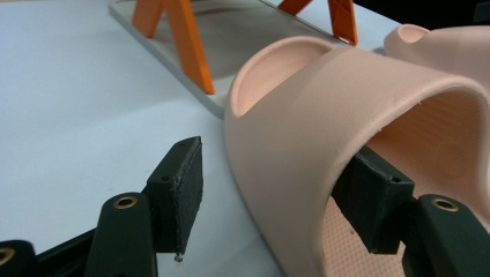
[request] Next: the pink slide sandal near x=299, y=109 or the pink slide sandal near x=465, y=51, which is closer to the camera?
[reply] pink slide sandal near x=299, y=109
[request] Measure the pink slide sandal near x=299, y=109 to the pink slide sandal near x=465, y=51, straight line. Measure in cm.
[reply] 27.7
